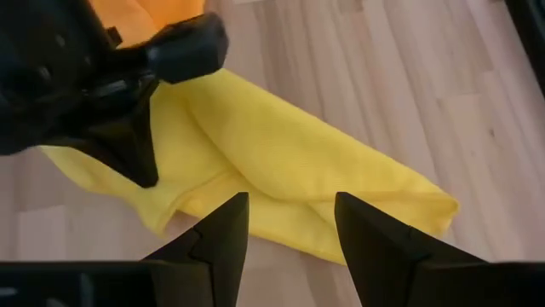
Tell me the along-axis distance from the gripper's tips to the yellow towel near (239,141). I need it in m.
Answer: 0.110
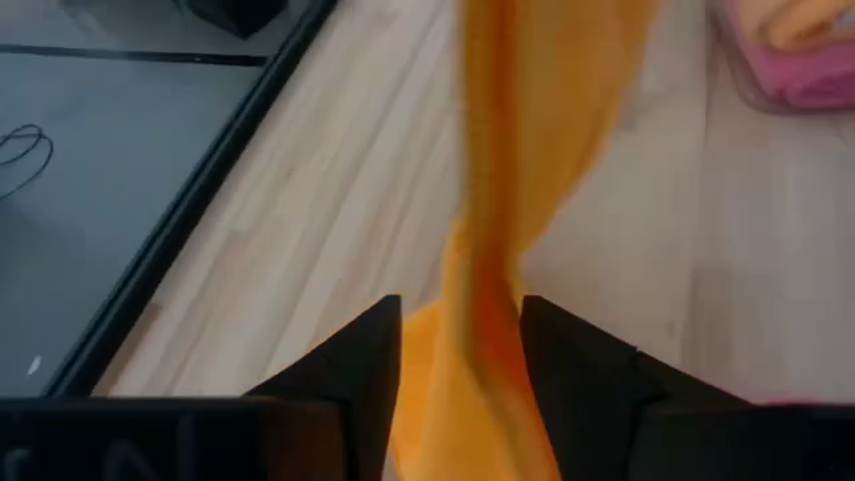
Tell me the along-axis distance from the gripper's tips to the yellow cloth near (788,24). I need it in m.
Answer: 0.216
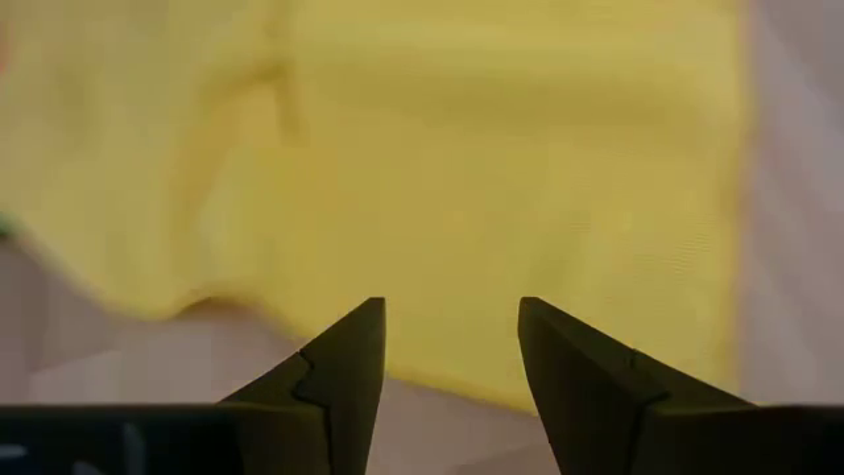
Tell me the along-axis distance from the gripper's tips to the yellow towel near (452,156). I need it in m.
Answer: 0.109
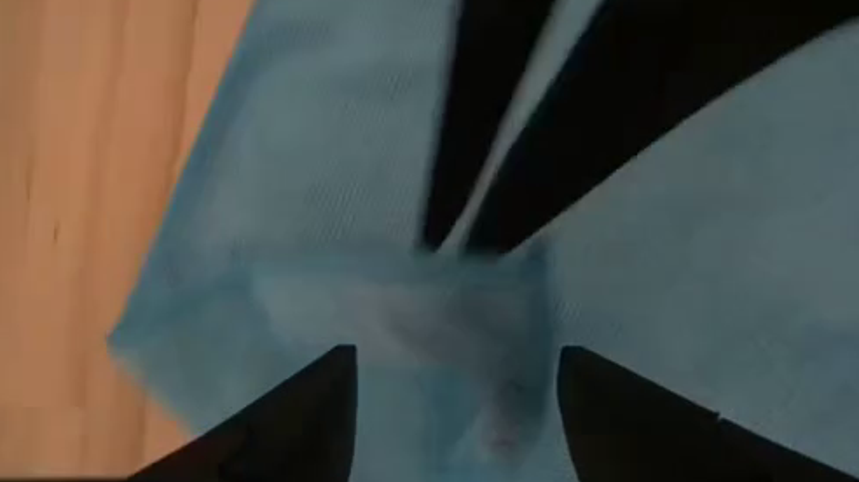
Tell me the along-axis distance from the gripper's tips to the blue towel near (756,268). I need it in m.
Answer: 0.077
